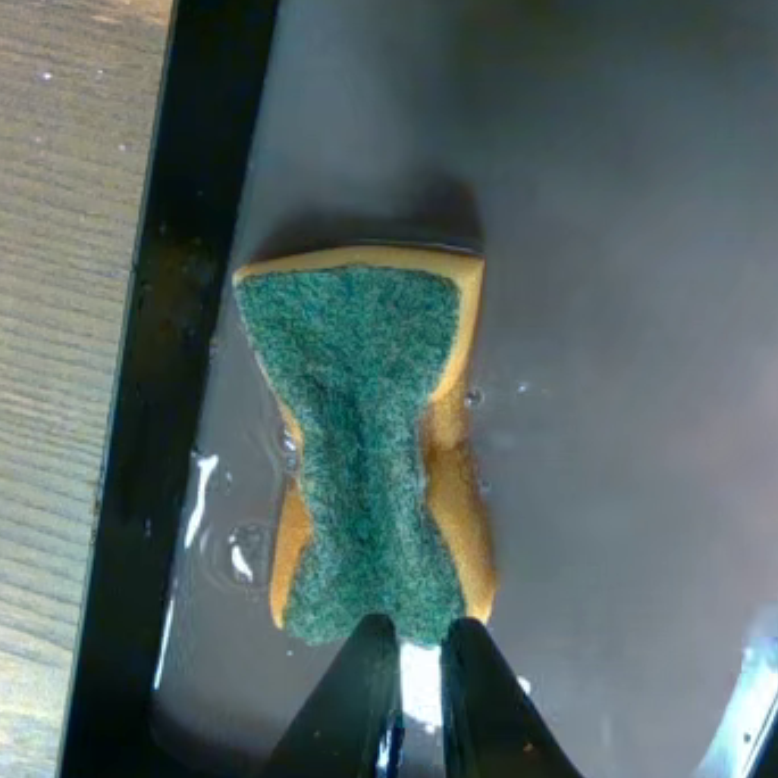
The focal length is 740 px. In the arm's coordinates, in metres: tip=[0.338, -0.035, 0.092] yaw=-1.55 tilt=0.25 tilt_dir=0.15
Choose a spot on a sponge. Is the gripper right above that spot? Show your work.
Sponge: pixel (367, 474)
Where the gripper would land: (425, 483)
Offset right in the picture ≈ -0.012 m
Offset up in the picture ≈ 0.001 m
Picture right, in the arm's axes = (cos(yaw), sin(yaw)) = (cos(-1.55), sin(-1.55)) = (0.021, -1.000)
Picture up, in the arm's axes = (-sin(yaw), cos(yaw)) = (1.000, 0.021)
Move = offset right × picture right + offset up × picture up = -0.012 × (0.021, -1.000) + 0.001 × (1.000, 0.021) = (0.001, 0.012) m
New position = tip + move = (0.338, -0.035) + (0.001, 0.012) = (0.339, -0.023) m
Length of the move = √(0.001² + 0.012²) = 0.012 m
Lined up (within 0.02 m)? 0.012 < 0.02, so yes
